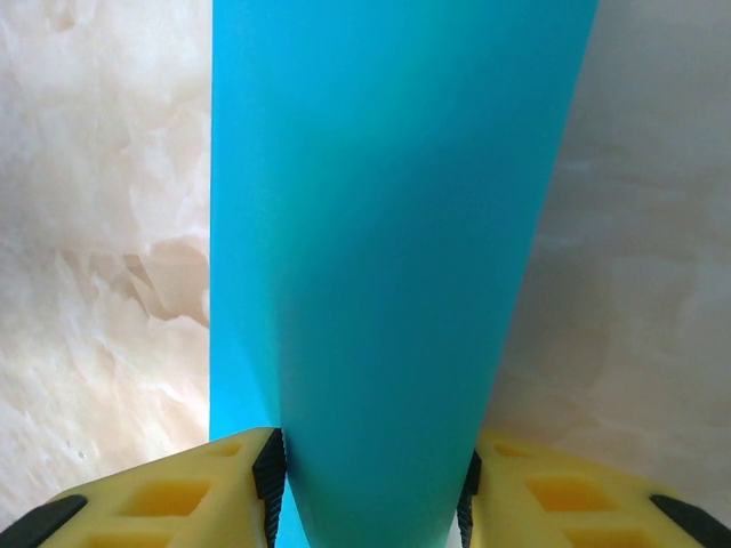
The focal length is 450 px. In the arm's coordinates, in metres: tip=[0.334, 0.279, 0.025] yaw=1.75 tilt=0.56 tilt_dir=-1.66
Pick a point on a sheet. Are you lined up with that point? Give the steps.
Sheet: pixel (387, 228)
Spot straight below the gripper: (368, 448)
Error right in the picture ≈ 0.004 m
Error up in the picture ≈ 0.047 m
Picture right, in the arm's axes = (cos(yaw), sin(yaw)) = (cos(1.75), sin(1.75)) = (-0.178, 0.984)
Picture up, in the arm's axes = (-sin(yaw), cos(yaw)) = (-0.984, -0.178)
Move = error right * picture right + error up * picture up = 0.004 * (-0.178, 0.984) + 0.047 * (-0.984, -0.178) = (-0.047, -0.004) m
New position = tip + move = (0.334, 0.279) + (-0.047, -0.004) = (0.287, 0.275) m
Distance to move = sqrt((-0.047)^2 + (-0.004)^2) = 0.047 m
Lined up (within 0.02 m)? 0.047 >= 0.02, so no
